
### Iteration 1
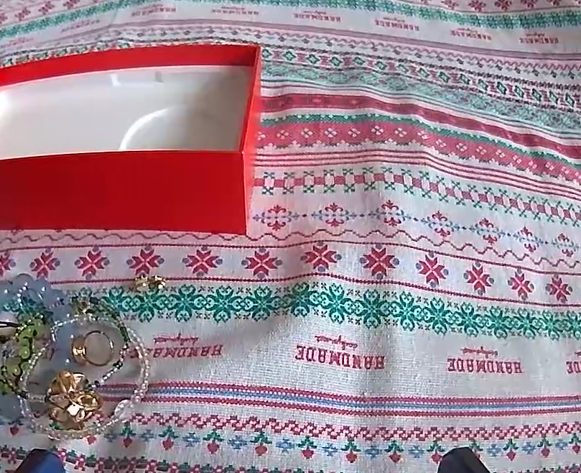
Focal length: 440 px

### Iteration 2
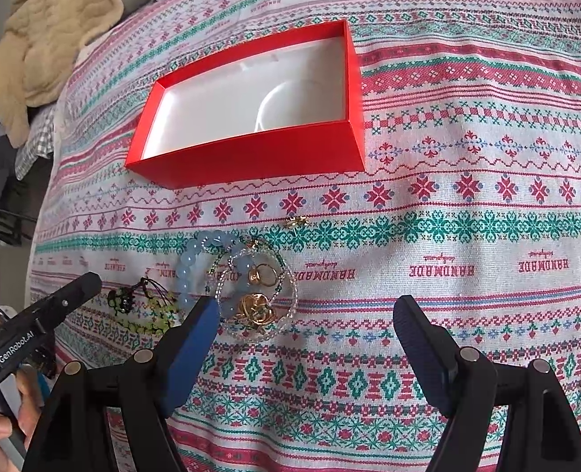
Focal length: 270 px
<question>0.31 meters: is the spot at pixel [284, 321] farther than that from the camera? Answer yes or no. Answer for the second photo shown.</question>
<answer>No</answer>
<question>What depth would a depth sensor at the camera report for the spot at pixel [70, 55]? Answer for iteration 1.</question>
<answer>The spot at pixel [70, 55] sits about 0.242 meters away.</answer>

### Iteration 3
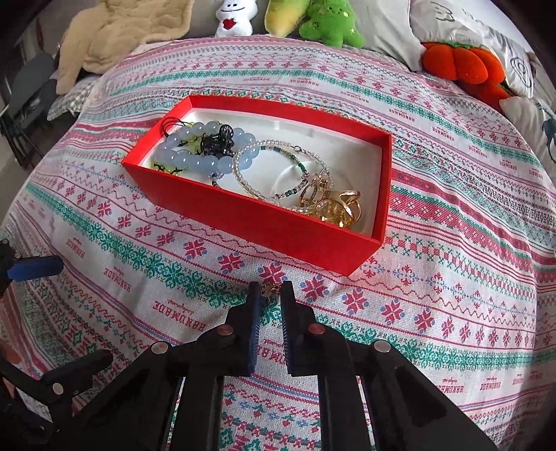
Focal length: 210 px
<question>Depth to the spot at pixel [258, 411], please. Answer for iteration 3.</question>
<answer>It's 0.100 meters away.</answer>
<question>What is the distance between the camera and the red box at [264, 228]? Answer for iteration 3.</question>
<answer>Roughly 0.129 meters from the viewpoint.</answer>
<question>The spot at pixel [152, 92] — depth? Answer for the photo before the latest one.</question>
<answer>I'd say 0.212 meters.</answer>
